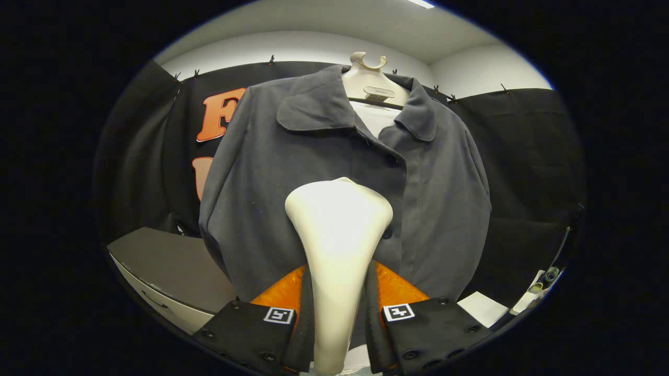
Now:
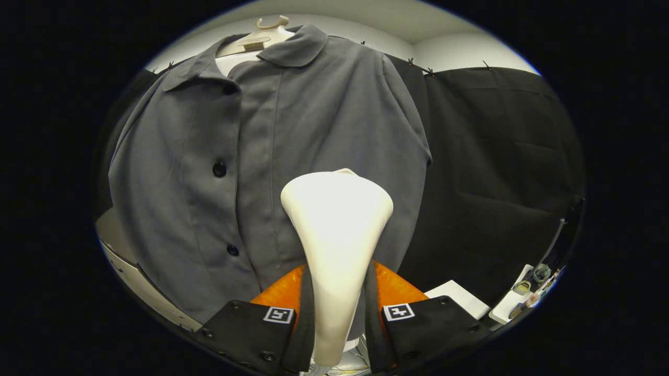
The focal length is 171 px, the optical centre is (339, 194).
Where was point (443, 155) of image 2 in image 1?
hidden
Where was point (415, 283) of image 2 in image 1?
hidden
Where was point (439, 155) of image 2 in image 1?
hidden
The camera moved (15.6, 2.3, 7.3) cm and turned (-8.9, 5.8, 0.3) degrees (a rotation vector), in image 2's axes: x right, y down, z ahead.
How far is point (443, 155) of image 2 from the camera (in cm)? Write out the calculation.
Match in image 1: hidden, so can't triangulate
Estimated depth ≈ 92.0 cm
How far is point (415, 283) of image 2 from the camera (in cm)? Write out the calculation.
Match in image 1: hidden, so can't triangulate
Estimated depth ≈ 104.1 cm
